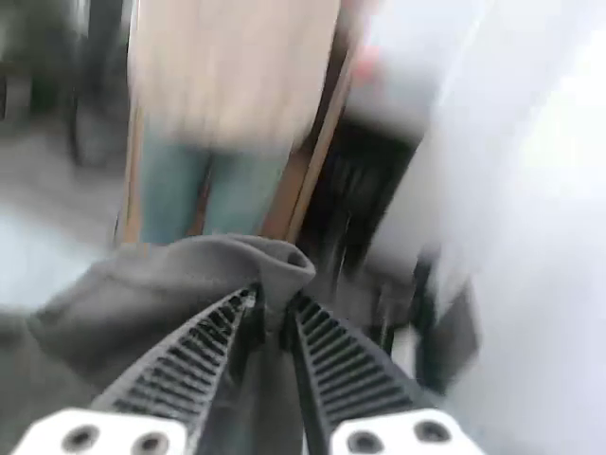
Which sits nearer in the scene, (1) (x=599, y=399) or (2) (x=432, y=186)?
(1) (x=599, y=399)

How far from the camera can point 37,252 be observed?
142.3cm

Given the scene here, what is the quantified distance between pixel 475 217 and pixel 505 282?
36.0 cm

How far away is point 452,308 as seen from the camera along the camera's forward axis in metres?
1.39

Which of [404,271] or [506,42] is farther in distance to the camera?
[404,271]

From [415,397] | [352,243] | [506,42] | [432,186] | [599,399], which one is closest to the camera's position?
[415,397]

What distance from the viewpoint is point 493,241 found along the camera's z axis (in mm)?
1326

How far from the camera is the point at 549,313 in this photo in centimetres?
96.3

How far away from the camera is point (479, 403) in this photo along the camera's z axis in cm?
106.7

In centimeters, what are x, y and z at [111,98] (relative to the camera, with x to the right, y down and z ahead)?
(-88.3, -58.5, 204.7)

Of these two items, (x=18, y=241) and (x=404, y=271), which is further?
(x=404, y=271)

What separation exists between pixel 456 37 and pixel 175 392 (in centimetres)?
212.4

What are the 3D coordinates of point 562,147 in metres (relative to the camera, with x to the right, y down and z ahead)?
(0.724, -0.203, 1.180)

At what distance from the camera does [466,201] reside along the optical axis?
160.1cm

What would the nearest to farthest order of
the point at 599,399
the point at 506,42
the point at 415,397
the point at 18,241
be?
the point at 415,397
the point at 599,399
the point at 18,241
the point at 506,42

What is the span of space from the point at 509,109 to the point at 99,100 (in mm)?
1754

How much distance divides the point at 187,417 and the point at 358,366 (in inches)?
1.42

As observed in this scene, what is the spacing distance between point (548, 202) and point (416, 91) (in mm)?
1064

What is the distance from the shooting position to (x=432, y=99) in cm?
205.5

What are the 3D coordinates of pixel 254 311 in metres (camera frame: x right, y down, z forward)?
(-0.012, 0.024, 0.118)

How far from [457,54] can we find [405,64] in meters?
0.23

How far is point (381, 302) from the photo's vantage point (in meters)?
1.62

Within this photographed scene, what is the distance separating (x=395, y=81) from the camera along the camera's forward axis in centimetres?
203.1
